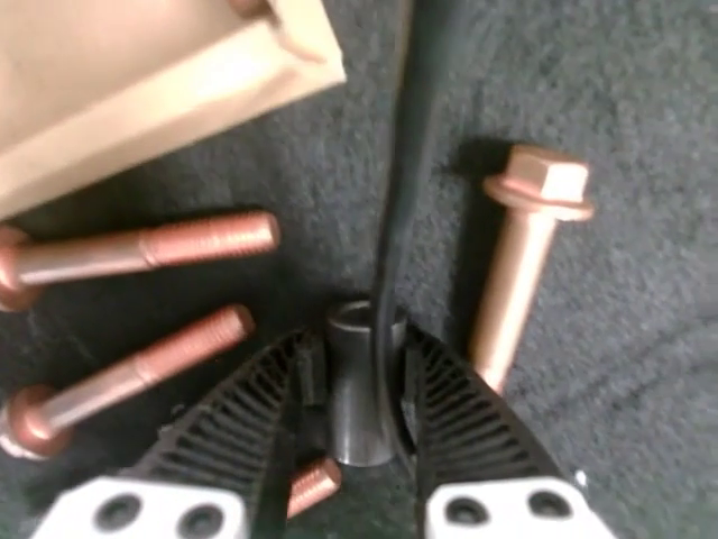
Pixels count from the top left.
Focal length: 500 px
Prompt: Is the surface at x=507, y=51 nearer the camera than the surface at x=536, y=523 is? Answer yes or no.
Response: no

Prompt: Figure out whether the surface at x=28, y=390 or the surface at x=269, y=149 is nearer the camera.
Response: the surface at x=269, y=149

Prompt: Depth to the surface at x=649, y=270, please. A rough figure will do.
Response: 11 cm

Prompt: Estimate the distance between the camera and the surface at x=187, y=90. A rough figure will do.
Response: 8 cm

Prompt: I need the actual distance from the surface at x=536, y=523 to the surface at x=159, y=506, not the on-screen one. A rough figure will do.
Response: 5 cm

